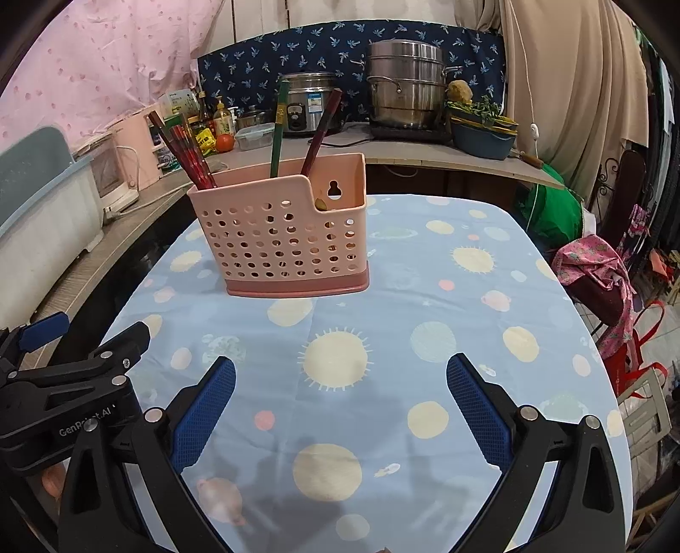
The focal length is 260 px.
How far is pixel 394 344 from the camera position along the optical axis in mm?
252

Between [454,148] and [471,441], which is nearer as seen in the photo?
[471,441]

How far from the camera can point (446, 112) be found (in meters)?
0.724

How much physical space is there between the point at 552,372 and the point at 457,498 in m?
0.162

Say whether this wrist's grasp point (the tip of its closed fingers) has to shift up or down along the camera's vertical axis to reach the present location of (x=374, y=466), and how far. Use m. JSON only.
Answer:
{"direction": "down", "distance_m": 0.103}

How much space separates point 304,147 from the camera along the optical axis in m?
0.740

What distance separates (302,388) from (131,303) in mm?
323

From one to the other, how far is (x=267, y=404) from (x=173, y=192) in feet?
1.740

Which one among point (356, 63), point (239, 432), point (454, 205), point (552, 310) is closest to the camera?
point (239, 432)

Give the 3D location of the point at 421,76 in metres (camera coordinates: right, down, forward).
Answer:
(0.249, -0.653, 0.603)

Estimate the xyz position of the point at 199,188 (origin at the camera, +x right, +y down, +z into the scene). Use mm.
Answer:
(-161, -109, 251)

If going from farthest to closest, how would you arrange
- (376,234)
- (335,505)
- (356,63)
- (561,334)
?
(356,63) → (376,234) → (561,334) → (335,505)

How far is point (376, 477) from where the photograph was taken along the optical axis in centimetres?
16.2

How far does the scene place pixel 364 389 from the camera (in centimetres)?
22.1

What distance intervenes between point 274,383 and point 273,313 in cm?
9.0

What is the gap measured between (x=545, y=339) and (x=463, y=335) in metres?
0.109

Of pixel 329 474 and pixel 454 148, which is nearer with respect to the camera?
pixel 329 474

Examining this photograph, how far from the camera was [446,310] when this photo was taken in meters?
0.276

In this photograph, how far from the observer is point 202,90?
3.006 feet

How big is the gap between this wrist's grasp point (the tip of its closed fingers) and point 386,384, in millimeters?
112

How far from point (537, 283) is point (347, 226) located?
27.8 centimetres

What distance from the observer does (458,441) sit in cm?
17.3

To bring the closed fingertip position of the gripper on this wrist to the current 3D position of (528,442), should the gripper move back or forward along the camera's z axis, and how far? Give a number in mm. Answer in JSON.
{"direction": "back", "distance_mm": 79}

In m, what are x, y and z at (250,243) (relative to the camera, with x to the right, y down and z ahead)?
(-0.097, -0.045, 0.265)

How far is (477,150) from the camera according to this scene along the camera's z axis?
0.658m

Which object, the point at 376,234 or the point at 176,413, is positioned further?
the point at 376,234

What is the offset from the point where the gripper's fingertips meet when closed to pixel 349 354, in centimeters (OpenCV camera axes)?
(0.7, 2.9, 11.9)
